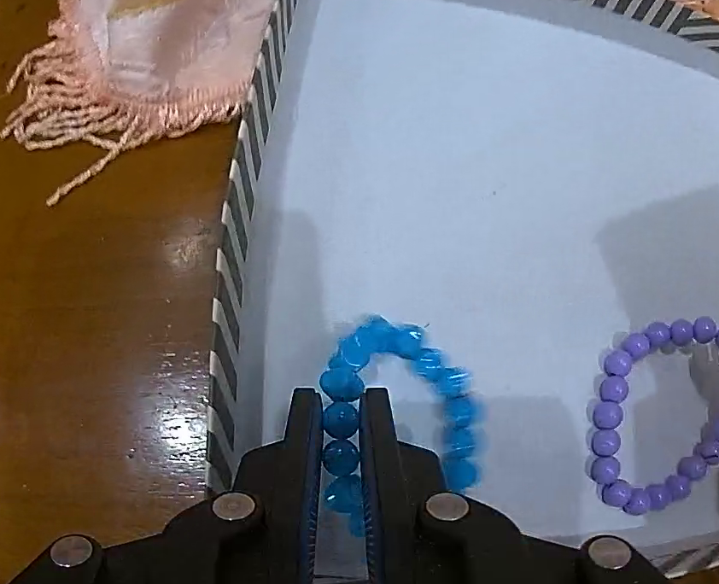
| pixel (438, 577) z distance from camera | 7.1 cm |
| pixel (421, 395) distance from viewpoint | 15.5 cm |
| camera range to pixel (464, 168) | 18.0 cm |
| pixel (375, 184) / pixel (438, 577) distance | 13.1 cm |
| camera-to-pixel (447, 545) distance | 7.4 cm |
